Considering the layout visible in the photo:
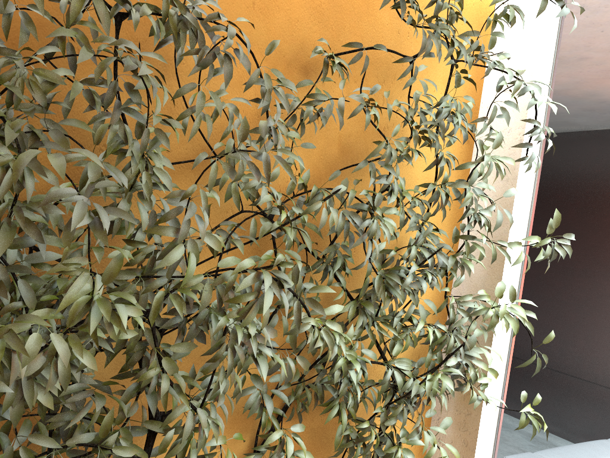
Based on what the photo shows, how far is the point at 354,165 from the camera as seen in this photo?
1.83 metres

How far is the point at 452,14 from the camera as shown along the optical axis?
1792 mm

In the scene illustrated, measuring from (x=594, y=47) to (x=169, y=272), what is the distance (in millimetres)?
3197

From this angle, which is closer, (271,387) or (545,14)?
(271,387)

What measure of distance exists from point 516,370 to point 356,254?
4.27 metres

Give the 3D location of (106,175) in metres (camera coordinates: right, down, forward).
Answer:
(-0.57, -0.15, 1.53)

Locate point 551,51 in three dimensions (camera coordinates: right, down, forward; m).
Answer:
(1.04, -0.75, 2.23)

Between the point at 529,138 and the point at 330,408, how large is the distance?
1.36 m

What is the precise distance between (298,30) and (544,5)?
2.96 feet

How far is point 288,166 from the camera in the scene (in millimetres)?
1208

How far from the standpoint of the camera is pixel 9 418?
1187mm

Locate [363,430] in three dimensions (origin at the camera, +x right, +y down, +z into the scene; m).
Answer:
(0.20, 0.70, 1.84)

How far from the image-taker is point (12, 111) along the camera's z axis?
1.17m

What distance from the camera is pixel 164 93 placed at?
118 cm

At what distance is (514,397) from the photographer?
5.54 m

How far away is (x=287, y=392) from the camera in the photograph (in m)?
1.94

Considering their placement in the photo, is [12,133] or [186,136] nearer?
[12,133]

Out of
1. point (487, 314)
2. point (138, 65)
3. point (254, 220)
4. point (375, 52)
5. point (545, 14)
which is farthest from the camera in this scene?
point (545, 14)

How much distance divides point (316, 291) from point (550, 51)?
160 cm

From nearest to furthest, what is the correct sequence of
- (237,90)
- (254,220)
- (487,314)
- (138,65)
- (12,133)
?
(12,133) < (138,65) < (254,220) < (237,90) < (487,314)

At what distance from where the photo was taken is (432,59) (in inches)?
86.6

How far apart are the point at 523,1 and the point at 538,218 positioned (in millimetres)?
3740

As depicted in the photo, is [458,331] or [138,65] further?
[458,331]
